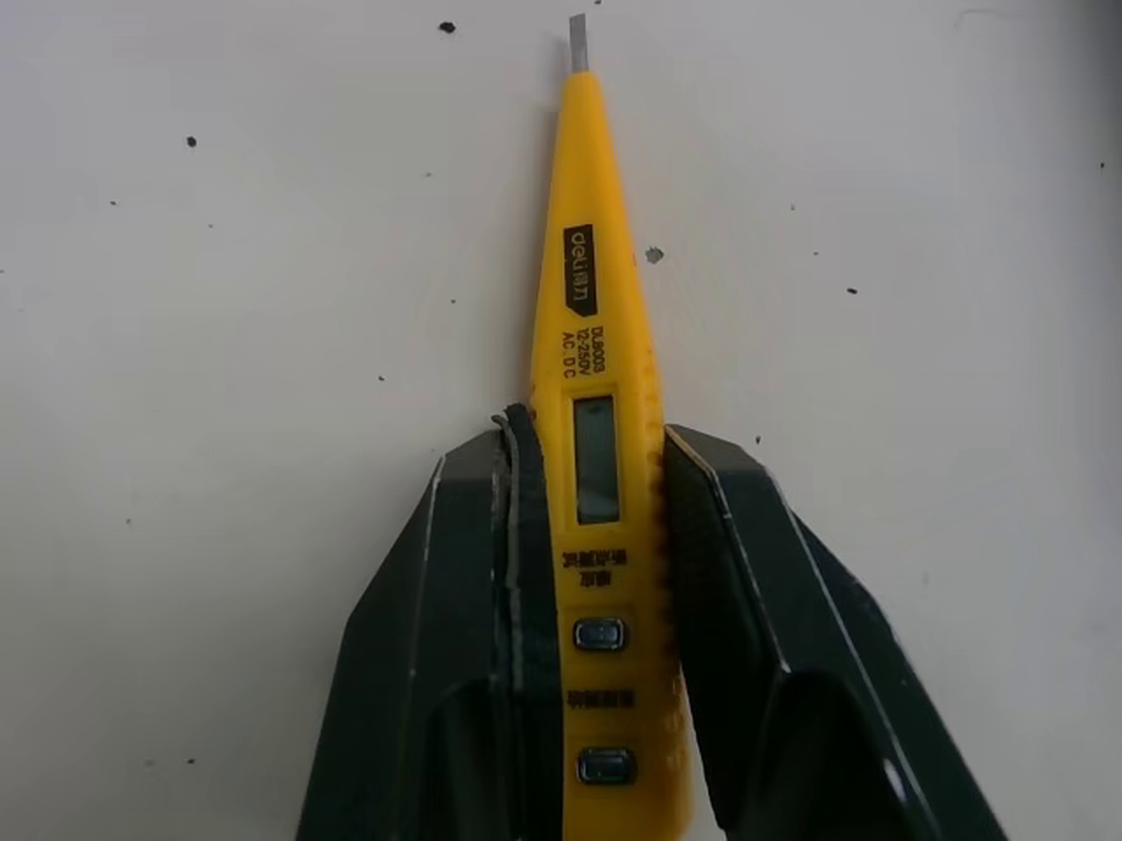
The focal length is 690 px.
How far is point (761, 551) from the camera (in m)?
0.066
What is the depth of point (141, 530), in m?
0.098
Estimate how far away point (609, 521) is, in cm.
8.9
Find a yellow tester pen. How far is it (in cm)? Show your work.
Position in the image: (593, 389)
Opposite edges: (538, 434), (661, 425)
Size in the image = sqrt((661 - 538)^2 + (434 - 425)^2) = 123 px
Physical size ≈ 1.7 cm
Distance from the camera = focal length * physical size / size in the image = 690 * 1.7 / 123 = 9.5 cm
